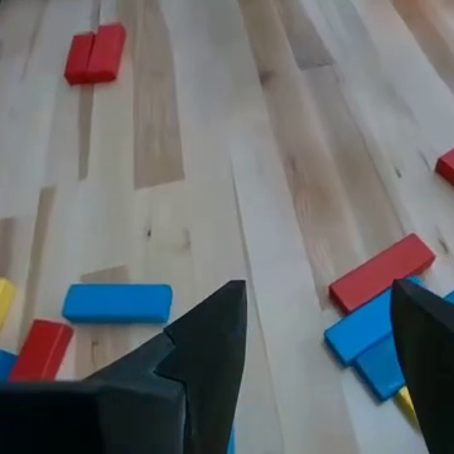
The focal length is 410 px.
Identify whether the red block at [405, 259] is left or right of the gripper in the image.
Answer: Right, no doubt.
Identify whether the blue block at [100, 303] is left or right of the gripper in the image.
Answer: Left, no doubt.
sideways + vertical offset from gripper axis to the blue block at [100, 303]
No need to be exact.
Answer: Shift 5in left and 4in down.
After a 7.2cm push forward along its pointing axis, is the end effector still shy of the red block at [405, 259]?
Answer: yes
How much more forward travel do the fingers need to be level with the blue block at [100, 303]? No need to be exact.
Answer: 6in from the fingertips.
